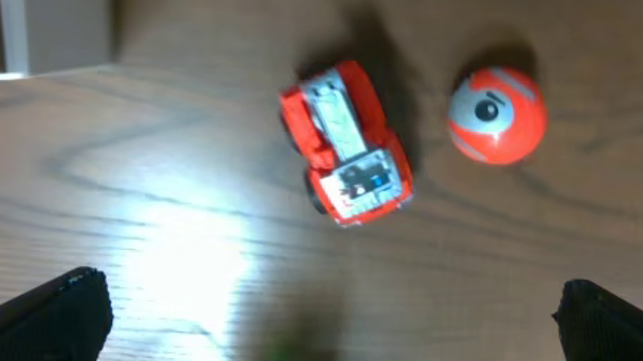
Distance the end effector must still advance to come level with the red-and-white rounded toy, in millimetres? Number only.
176
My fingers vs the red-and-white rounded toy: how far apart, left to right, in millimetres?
93 to the right
